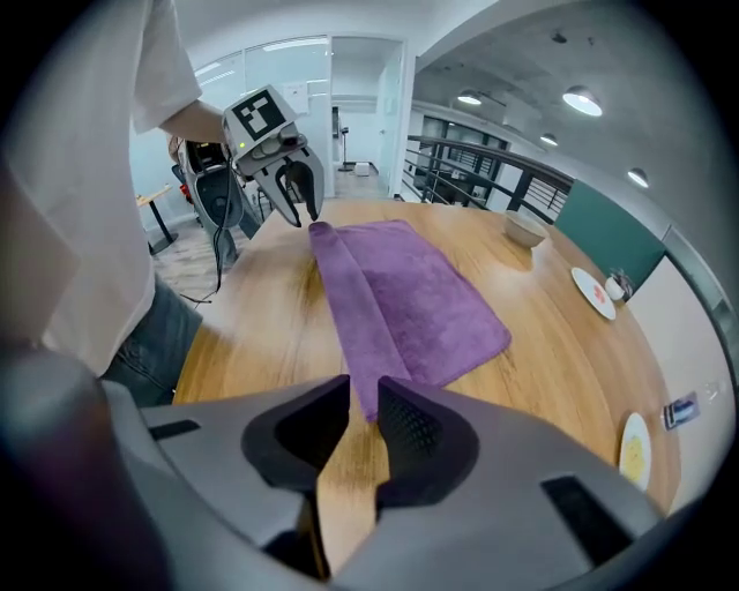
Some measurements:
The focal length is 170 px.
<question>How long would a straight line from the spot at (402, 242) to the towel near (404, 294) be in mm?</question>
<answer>117 millimeters</answer>
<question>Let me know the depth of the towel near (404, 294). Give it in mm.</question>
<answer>210 millimeters</answer>
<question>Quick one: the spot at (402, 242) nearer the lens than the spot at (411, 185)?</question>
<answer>yes</answer>
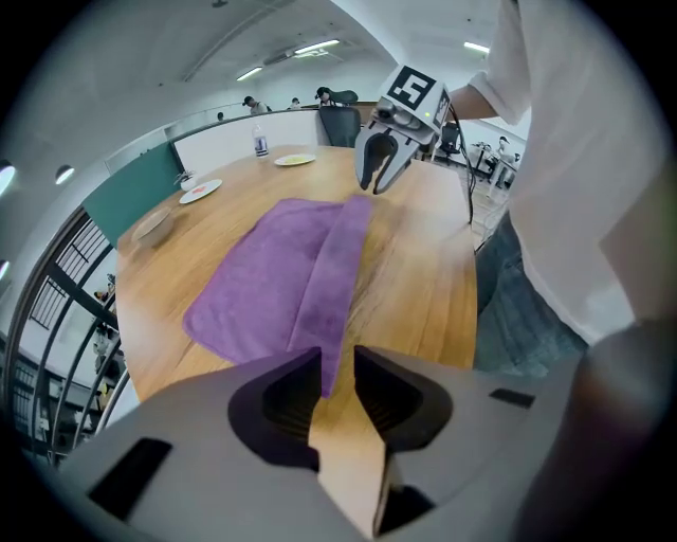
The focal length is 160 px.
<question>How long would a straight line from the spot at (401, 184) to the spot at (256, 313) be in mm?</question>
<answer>430 millimeters</answer>
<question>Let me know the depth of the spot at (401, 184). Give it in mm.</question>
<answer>371 millimeters</answer>
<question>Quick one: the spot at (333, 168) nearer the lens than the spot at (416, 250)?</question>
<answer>no</answer>
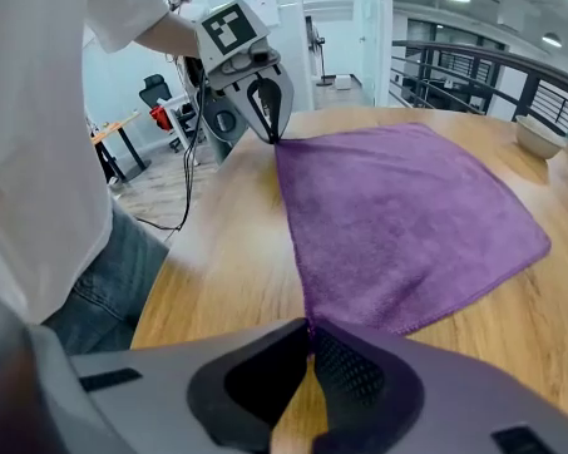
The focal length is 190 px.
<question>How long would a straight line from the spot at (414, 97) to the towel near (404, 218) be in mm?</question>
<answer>2281 millimeters</answer>
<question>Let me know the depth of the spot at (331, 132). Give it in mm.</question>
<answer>299 millimeters</answer>
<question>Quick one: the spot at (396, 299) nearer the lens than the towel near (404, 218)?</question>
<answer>yes</answer>
